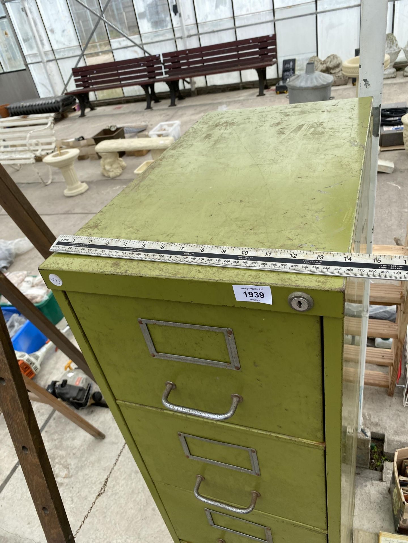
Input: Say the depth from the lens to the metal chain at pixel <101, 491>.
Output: 1.83 m.
